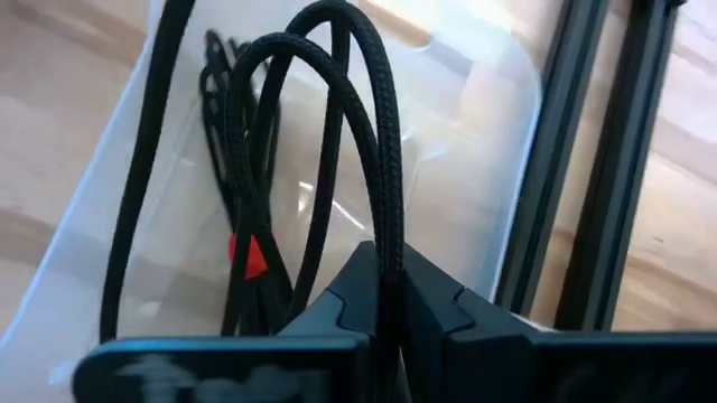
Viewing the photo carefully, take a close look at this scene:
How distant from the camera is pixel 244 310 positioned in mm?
162

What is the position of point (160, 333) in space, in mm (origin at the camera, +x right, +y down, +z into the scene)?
(-87, 59, 162)

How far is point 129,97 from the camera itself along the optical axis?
173 mm

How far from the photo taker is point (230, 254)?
172mm

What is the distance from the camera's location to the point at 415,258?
3.74 inches

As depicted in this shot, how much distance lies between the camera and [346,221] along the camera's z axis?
193 millimetres

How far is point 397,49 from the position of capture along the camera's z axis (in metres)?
0.210

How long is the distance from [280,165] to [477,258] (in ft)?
0.402

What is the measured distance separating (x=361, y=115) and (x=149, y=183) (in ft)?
0.411

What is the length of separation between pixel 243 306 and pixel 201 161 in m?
0.072

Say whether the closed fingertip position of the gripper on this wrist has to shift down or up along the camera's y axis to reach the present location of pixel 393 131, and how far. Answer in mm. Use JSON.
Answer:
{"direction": "up", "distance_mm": 34}

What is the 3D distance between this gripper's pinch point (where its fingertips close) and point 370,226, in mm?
87

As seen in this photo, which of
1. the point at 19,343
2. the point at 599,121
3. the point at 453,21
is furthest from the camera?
the point at 599,121

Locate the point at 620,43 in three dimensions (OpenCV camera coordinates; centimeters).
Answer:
(18.9, -11.3, 25.9)

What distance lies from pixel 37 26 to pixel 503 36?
249 millimetres

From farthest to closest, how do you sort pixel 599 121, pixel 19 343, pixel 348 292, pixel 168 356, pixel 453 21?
pixel 599 121
pixel 453 21
pixel 19 343
pixel 348 292
pixel 168 356

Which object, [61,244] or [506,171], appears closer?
[61,244]

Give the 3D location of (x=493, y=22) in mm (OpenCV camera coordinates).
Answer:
(86, -112, 229)

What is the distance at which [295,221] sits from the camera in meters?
0.184

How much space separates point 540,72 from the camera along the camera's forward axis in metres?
0.236

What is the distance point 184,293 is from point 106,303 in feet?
0.099

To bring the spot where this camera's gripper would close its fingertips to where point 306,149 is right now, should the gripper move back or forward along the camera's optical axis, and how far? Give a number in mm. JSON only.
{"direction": "forward", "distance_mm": 81}

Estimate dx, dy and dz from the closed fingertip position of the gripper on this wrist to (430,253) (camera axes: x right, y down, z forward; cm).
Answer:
(3.1, 1.1, 9.5)

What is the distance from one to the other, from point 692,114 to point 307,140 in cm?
28.5

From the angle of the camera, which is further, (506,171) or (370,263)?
(506,171)

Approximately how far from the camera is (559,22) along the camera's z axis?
241 mm

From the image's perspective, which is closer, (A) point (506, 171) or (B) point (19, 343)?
(B) point (19, 343)
